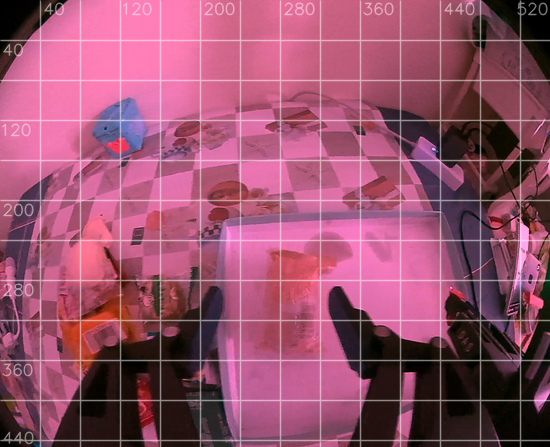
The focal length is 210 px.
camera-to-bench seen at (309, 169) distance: 280 mm
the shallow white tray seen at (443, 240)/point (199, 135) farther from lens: Point (199, 135)
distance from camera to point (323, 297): 209 mm
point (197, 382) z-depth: 155 mm
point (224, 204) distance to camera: 255 mm
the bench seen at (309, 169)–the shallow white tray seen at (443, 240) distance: 218 mm
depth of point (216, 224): 244 mm
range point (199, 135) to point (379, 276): 340 mm
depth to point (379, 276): 218 mm
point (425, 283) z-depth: 213 mm
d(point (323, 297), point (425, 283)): 141 mm
